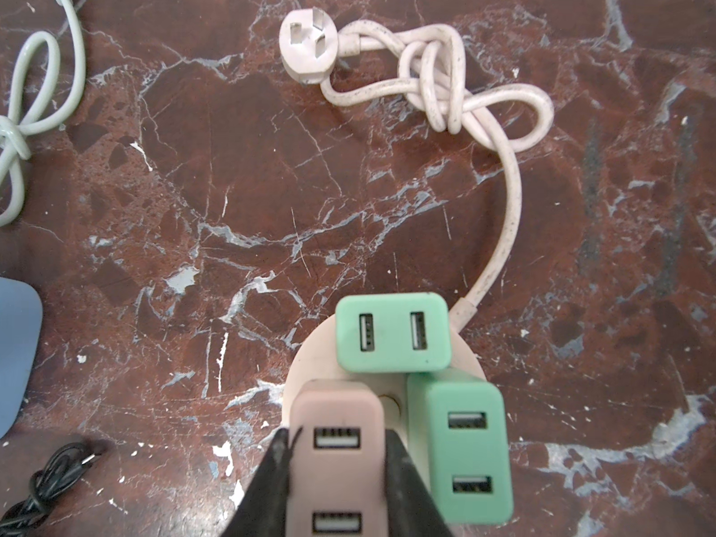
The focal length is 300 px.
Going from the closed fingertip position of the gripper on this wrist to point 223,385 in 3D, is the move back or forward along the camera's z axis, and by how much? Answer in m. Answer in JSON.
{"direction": "forward", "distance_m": 0.081}

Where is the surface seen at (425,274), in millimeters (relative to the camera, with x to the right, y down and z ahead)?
(39, 4, 186)

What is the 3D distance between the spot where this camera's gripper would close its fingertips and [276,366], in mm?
92

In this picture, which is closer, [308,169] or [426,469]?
[426,469]

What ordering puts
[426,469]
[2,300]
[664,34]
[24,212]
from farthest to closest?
[664,34]
[24,212]
[2,300]
[426,469]

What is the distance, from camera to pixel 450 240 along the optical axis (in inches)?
7.48

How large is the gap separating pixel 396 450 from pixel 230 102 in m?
0.224

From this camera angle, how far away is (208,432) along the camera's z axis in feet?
0.556

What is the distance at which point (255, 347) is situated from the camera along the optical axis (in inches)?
7.02

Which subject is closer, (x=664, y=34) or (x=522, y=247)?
(x=522, y=247)

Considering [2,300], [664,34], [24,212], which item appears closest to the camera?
[2,300]

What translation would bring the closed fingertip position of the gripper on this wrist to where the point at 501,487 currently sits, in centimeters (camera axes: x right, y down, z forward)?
(5.4, 1.4, 0.6)

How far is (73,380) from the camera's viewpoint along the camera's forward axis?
174 mm

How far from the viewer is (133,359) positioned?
17.6cm

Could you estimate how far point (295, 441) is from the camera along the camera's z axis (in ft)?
0.255

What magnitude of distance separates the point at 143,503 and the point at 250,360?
9.6cm

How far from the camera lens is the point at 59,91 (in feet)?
0.688

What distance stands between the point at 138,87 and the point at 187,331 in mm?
173

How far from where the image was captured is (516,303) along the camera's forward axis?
18.4 cm

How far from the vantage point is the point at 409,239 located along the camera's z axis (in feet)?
0.624

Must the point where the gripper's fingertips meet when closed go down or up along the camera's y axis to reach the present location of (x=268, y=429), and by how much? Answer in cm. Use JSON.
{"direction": "down", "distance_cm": 3.6}

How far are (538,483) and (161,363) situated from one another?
0.728 ft

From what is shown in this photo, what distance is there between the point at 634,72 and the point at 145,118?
32.8cm

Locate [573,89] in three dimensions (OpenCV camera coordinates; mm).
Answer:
(137, -107, 208)

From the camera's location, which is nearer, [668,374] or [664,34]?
[668,374]

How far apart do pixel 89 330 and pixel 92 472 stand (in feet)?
0.259

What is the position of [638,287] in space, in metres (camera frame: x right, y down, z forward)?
(0.157, 0.010, 0.185)
